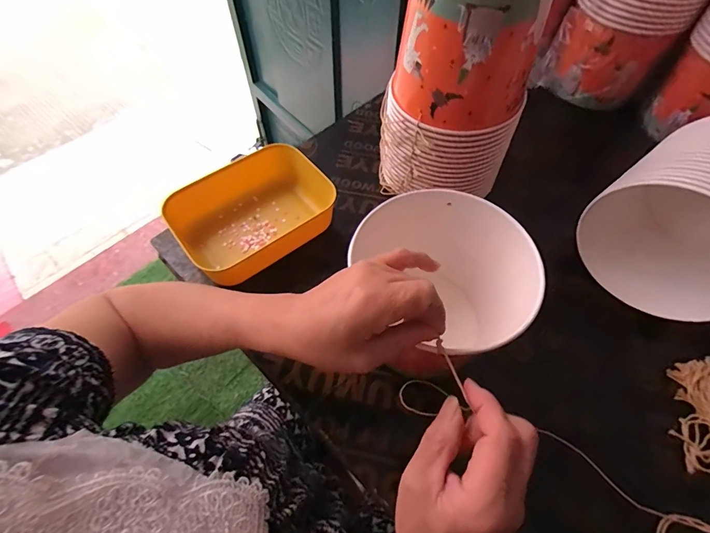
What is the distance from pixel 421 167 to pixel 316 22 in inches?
23.41

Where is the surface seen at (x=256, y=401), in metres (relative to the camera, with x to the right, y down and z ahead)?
(-0.169, 0.231, 0.645)

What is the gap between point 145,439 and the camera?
0.26m

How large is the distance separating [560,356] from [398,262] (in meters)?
0.28

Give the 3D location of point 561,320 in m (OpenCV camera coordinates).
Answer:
(0.258, 0.067, 0.469)

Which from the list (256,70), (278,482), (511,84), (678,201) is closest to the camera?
(278,482)

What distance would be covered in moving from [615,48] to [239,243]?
0.62 metres

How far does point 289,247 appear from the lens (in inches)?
18.24

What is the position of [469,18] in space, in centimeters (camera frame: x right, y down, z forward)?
(10.2, -22.0, 33.3)

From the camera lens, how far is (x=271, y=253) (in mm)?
442

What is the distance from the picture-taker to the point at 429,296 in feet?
0.80

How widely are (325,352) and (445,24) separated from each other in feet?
1.02

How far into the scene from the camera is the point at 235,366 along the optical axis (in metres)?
1.21

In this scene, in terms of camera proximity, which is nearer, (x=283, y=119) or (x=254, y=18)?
(x=254, y=18)

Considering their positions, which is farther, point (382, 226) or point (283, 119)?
point (283, 119)

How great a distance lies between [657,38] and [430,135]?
0.41 meters

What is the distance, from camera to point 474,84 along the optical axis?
14.80 inches

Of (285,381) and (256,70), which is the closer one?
(285,381)

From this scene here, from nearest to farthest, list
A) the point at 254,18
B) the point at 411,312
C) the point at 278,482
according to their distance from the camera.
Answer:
the point at 411,312, the point at 278,482, the point at 254,18

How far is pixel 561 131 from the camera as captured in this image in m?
0.65

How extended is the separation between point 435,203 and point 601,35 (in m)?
0.43

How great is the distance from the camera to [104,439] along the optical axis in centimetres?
24.0

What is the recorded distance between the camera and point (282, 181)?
21.27 inches
